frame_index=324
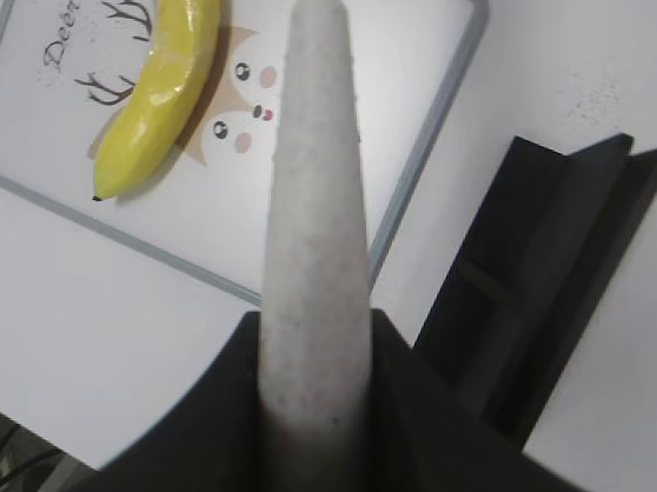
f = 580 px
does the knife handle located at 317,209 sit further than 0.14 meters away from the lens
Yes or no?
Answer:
No.
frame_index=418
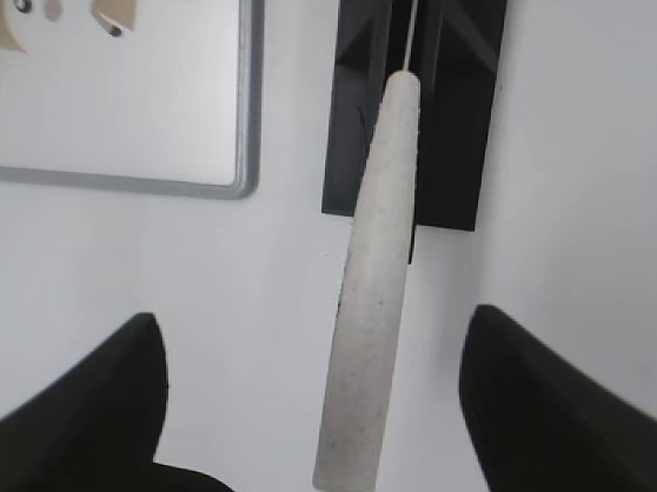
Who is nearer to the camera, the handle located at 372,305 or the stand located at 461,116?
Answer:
It looks like the handle is nearer.
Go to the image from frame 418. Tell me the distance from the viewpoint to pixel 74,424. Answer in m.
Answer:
It's about 0.079 meters away.
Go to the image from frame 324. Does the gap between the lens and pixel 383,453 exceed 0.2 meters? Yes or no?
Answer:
No.
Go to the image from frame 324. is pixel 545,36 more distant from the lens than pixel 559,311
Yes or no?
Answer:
Yes.
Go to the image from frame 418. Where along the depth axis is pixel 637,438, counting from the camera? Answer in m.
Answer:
Approximately 0.075 meters.
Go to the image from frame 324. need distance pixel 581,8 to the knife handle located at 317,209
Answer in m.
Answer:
roughly 0.295 meters
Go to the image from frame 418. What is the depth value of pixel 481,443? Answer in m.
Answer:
Estimated at 0.112 meters.
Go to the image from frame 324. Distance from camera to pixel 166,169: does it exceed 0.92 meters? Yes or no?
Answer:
No.
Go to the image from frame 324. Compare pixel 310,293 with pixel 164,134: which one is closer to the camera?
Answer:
Pixel 310,293 is nearer the lens.
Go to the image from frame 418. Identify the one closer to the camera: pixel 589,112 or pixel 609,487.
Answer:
Pixel 609,487, by the look of it.
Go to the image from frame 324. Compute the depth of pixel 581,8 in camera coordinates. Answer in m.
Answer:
Pixel 581,8 sits about 0.319 meters away.
